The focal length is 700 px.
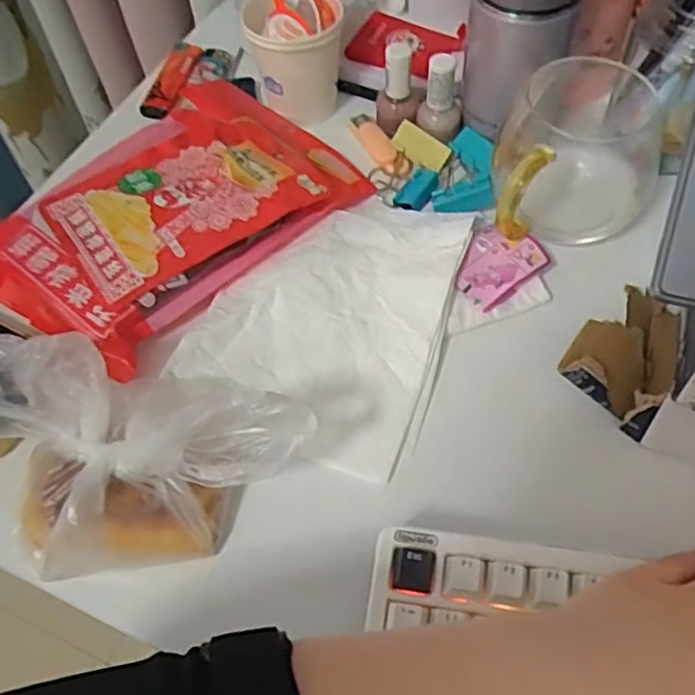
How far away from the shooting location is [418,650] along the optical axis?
0.711 feet

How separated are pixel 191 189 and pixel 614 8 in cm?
31.2

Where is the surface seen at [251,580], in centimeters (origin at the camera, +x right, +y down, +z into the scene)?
(-5.1, 12.3, 36.7)

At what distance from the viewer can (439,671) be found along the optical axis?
8.30 inches

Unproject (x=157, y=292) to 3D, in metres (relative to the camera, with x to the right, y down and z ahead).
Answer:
(-0.113, -0.033, 0.420)

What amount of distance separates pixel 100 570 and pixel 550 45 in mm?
405

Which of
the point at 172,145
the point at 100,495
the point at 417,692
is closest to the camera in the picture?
the point at 417,692

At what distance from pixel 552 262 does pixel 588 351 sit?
0.094 meters

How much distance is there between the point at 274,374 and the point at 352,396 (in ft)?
0.161

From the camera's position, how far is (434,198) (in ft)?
1.578

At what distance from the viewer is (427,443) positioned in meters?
0.394

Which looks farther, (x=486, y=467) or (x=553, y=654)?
(x=486, y=467)

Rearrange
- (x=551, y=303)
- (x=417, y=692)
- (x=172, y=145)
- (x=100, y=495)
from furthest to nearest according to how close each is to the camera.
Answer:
(x=172, y=145) → (x=551, y=303) → (x=100, y=495) → (x=417, y=692)

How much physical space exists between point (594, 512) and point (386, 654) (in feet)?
0.713

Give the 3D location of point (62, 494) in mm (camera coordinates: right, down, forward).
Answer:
(-141, 73, 350)

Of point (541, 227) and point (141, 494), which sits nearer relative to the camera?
point (141, 494)

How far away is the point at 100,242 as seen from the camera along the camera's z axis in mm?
444

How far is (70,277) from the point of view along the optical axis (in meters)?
0.441

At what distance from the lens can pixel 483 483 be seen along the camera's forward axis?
0.390 metres

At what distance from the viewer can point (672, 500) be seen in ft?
1.280

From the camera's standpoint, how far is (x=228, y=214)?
44.3 centimetres

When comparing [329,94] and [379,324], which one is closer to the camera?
[379,324]
